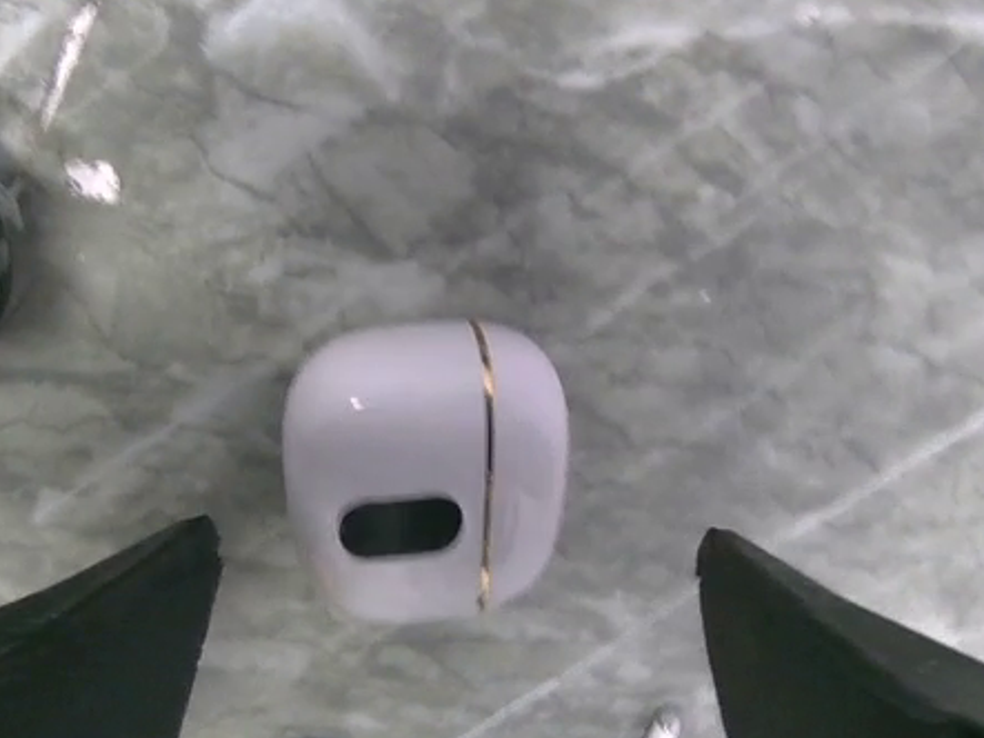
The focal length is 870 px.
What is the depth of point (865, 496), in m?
0.188
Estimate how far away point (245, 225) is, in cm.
12.6
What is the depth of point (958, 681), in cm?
8.3
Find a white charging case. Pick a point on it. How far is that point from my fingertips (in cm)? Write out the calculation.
Where the fingertips would meet: pixel (455, 542), depth ≈ 14.9 cm
White charging case: pixel (427, 427), depth ≈ 12.6 cm
Forward = object depth - fingertip depth = 12.6 - 14.9 = -2.3 cm
Right of the fingertips ≈ -0.3 cm
Down from the fingertips ≈ -1.9 cm
Straight-line distance = sqrt(forward^2 + right^2 + down^2) = sqrt((-2.3)^2 + (-0.3)^2 + (-1.9)^2) = 3.0 cm
